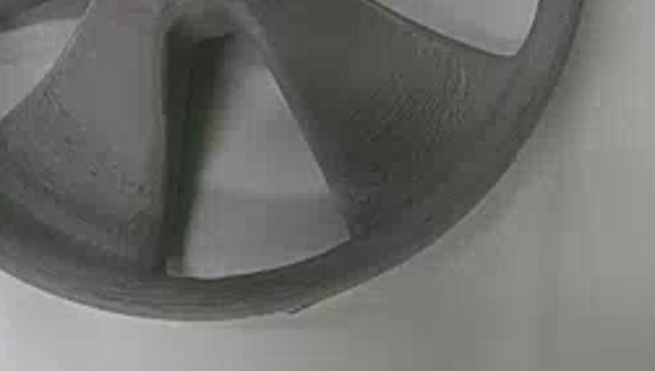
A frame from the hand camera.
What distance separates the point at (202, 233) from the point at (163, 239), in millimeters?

About 18 mm.

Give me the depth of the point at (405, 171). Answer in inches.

It's roughly 9.0 in from the lens.

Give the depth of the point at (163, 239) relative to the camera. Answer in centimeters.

Depth: 24.2 cm.

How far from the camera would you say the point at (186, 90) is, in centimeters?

Estimated at 25.7 cm.

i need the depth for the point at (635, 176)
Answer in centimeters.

23.6 cm, roughly.

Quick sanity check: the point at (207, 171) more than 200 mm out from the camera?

yes

